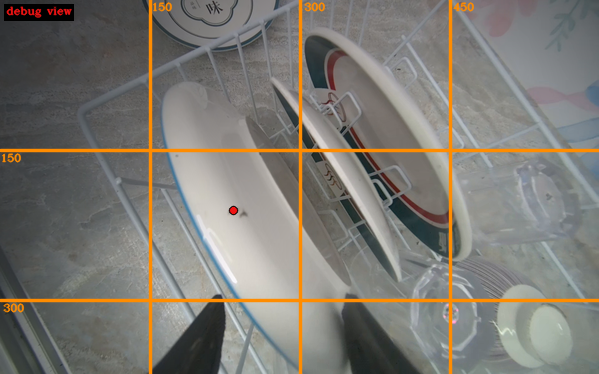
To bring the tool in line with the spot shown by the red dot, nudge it left.
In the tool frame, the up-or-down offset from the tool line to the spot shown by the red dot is 4.9 centimeters up.
